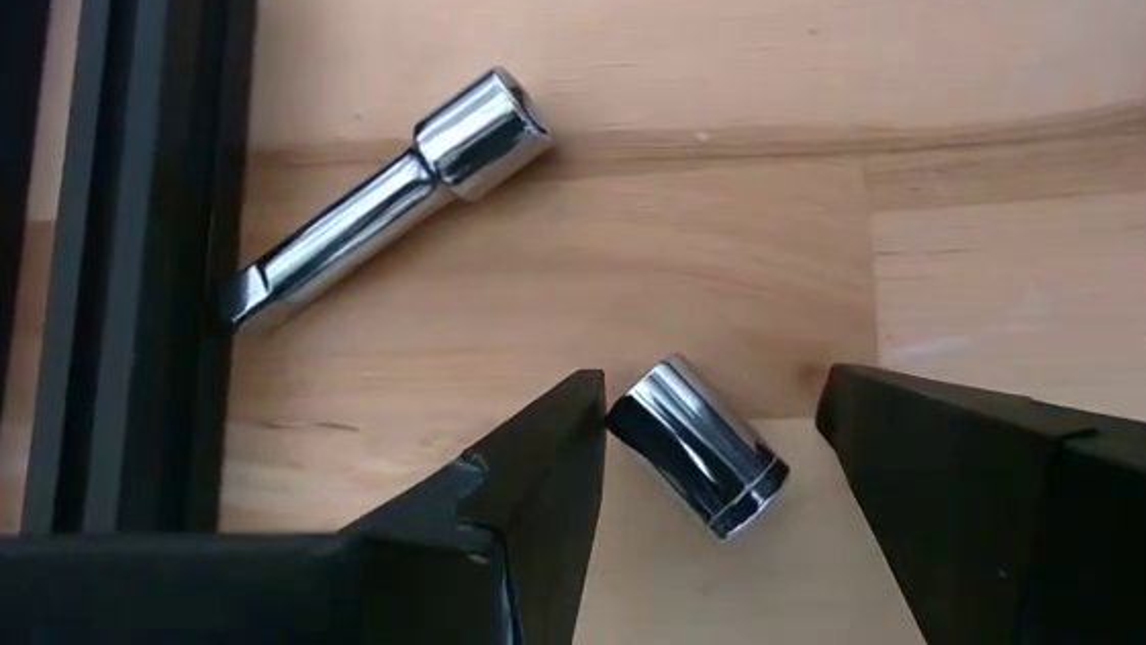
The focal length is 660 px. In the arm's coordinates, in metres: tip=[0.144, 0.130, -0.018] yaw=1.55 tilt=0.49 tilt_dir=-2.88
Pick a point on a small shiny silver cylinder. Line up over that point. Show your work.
Small shiny silver cylinder: pixel (724, 472)
Spot straight below the gripper: (720, 399)
Gap right in the picture ≈ 0.001 m
Gap up in the picture ≈ -0.011 m
Picture right, in the arm's axes = (cos(yaw), sin(yaw)) = (cos(1.55), sin(1.55)) = (0.021, 1.000)
Picture up, in the arm's axes = (-sin(yaw), cos(yaw)) = (-1.000, 0.021)
Move = gap right * picture right + gap up * picture up = 0.001 * (0.021, 1.000) + (-0.011) * (-1.000, 0.021) = (0.011, 0.001) m
New position = tip + move = (0.144, 0.130) + (0.011, 0.001) = (0.155, 0.131) m
Length of the move = sqrt(0.011^2 + 0.001^2) = 0.011 m
Lined up before the move (within 0.02 m)? 0.011 < 0.02, so yes
